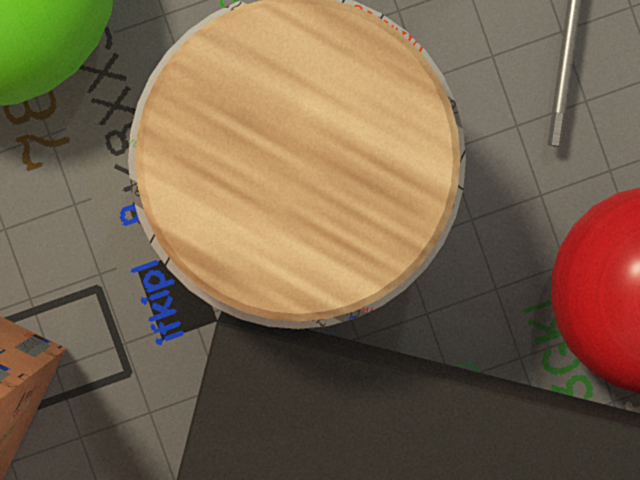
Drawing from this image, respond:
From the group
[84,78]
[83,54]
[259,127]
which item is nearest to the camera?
[259,127]

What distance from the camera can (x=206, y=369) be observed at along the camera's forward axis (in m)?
0.438

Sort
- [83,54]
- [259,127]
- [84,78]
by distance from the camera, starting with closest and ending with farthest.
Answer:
[259,127] < [83,54] < [84,78]

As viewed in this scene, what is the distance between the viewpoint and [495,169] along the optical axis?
1.605 ft

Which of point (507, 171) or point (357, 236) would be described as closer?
point (357, 236)

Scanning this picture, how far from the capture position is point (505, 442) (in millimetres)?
441

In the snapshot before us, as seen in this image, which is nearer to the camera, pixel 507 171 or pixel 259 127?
pixel 259 127

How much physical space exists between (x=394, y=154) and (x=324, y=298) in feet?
0.126

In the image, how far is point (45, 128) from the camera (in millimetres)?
485

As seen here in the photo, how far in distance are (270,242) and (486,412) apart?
0.093 metres

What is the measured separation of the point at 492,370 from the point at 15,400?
0.154 meters

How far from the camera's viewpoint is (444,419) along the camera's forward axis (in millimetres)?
440

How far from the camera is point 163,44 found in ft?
1.593

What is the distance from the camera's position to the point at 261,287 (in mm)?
384

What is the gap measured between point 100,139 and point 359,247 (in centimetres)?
13.1

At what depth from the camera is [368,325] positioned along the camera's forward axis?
1.607ft

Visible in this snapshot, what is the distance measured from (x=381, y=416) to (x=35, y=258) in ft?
0.397

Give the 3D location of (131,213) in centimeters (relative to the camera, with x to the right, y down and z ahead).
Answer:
(-5.7, -0.8, 48.7)

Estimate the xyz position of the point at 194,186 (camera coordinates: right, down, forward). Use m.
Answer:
(-0.030, -0.013, 0.383)

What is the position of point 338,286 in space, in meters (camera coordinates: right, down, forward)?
(0.004, 0.011, 0.385)

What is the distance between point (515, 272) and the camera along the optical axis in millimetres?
490

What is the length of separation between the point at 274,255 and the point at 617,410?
5.78 inches

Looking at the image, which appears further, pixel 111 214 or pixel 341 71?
pixel 111 214
